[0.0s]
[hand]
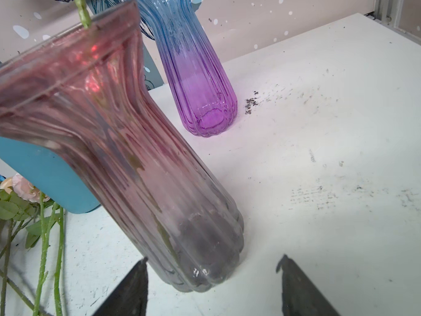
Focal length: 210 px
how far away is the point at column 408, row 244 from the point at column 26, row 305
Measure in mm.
Estimated: 433 mm.
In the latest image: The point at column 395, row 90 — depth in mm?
281 mm, roughly.
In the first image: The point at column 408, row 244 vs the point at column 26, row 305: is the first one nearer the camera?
yes
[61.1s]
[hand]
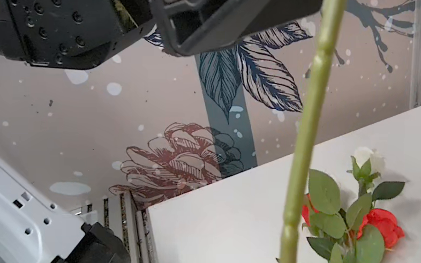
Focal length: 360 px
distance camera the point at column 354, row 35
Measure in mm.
It's about 765 mm away.
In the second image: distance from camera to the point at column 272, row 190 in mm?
Maybe 663 mm.
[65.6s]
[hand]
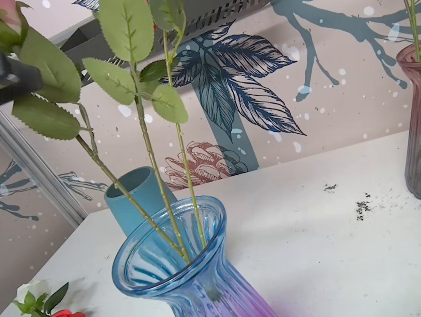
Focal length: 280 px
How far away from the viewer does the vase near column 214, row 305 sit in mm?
It's 232 mm away.
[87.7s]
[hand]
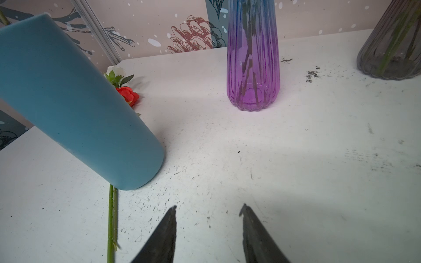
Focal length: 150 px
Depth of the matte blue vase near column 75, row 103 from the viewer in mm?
The depth is 149 mm.
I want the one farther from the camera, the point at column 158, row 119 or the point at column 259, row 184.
That's the point at column 158, row 119.
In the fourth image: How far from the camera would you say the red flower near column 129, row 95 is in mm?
Depth: 398 mm.
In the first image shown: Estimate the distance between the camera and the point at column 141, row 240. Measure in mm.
About 150 mm from the camera.
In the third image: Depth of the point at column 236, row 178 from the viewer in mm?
Somewhere near 742 mm.
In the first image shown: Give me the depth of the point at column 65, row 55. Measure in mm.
The point at column 65, row 55 sits about 81 mm away.
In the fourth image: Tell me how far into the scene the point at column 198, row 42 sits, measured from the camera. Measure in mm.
It's roughly 609 mm from the lens.
